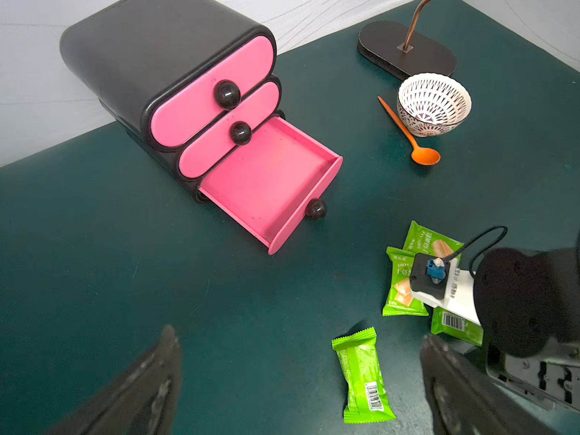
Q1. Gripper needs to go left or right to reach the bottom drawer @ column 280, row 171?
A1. left

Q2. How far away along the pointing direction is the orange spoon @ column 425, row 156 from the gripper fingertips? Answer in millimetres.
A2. 336

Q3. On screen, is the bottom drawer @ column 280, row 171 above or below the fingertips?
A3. above

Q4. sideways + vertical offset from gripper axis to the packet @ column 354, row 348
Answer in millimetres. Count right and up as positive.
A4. [+60, -167]

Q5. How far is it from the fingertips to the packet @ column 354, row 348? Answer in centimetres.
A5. 21.4

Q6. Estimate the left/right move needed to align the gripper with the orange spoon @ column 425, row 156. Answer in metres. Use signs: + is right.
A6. +0.203

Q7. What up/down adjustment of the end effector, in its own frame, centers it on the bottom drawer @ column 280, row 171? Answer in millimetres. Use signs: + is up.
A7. -33

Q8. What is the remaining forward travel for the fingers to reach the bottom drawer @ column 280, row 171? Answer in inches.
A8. 12.2

